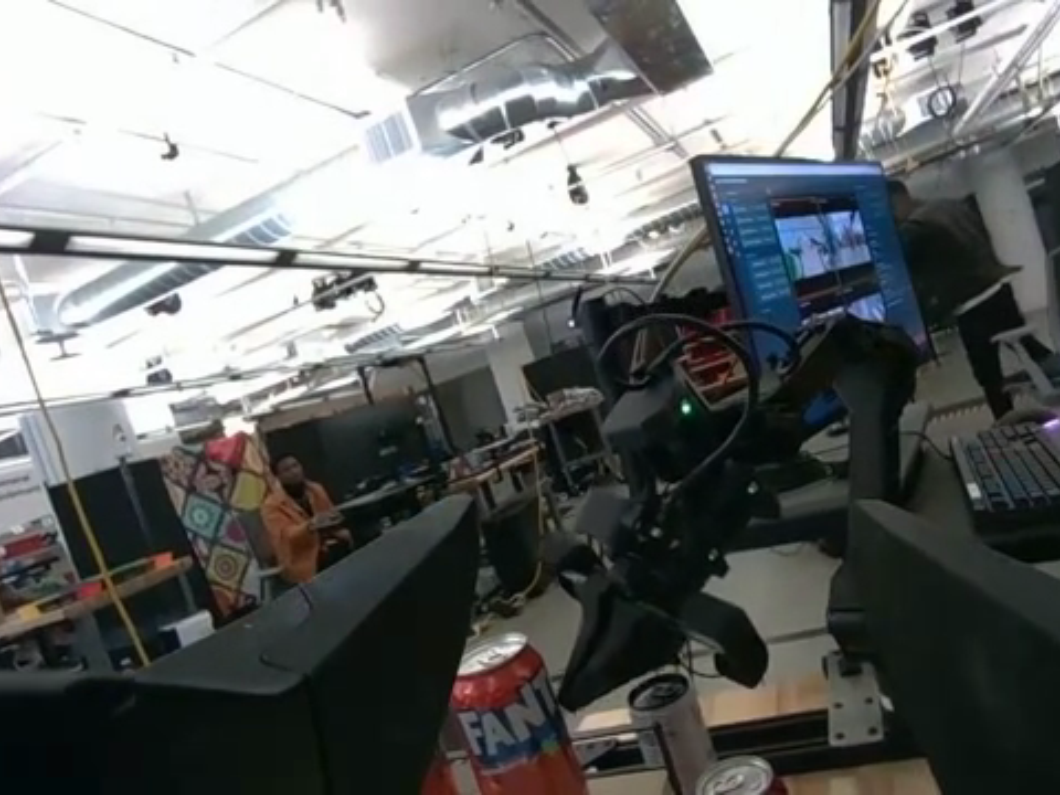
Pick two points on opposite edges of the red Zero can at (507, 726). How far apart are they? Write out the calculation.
Physical span: about 6.1 cm
Endpoints: (467, 740), (559, 709)
Span in pixels = sqrt((559 - 467)^2 + (740 - 709)^2) = 97 px
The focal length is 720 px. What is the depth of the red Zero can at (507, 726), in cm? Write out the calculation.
Depth = focal length * physical span / span in pixels = 720 * 6.1 / 97 = 45.3 cm
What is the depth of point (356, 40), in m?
3.46
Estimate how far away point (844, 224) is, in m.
1.29
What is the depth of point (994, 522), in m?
0.92
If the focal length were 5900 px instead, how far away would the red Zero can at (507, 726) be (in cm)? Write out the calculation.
Depth = focal length * physical span / span in pixels = 5900 * 6.1 / 97 = 371.0 cm
